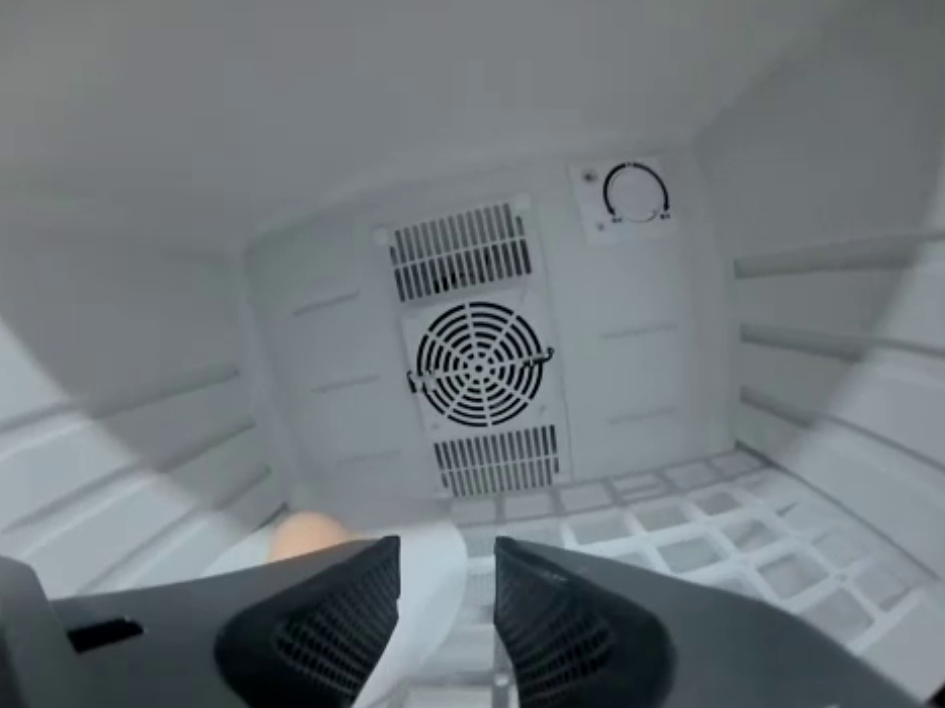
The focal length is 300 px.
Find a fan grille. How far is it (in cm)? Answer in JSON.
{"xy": [482, 365], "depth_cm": 19.1}
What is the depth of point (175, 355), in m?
0.150
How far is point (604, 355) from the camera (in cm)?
18.3
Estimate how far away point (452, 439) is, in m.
0.211
